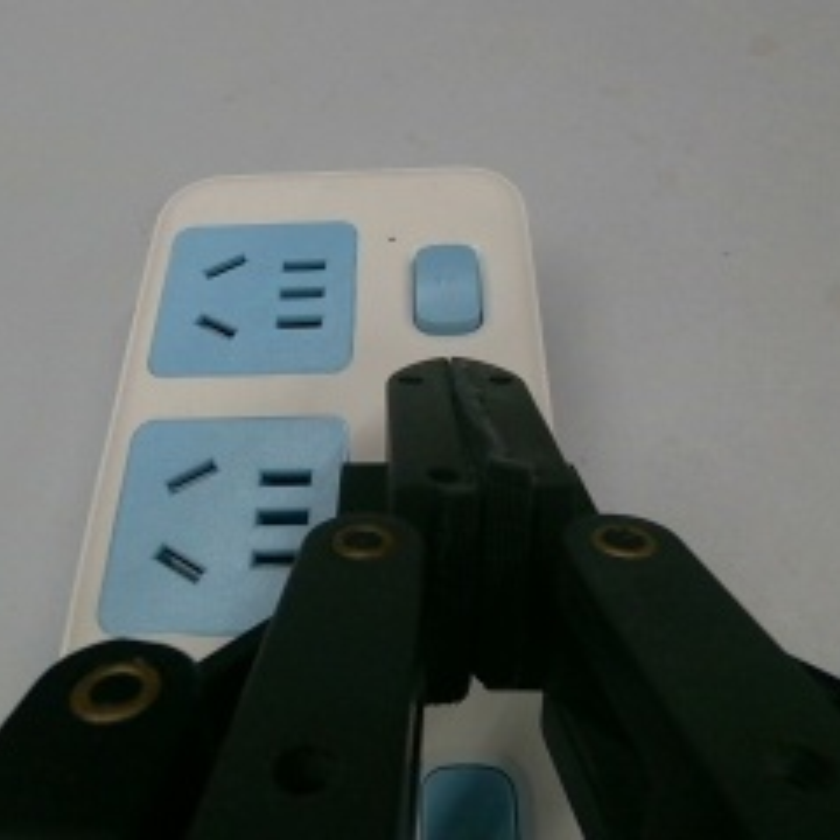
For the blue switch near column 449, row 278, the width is 1cm.
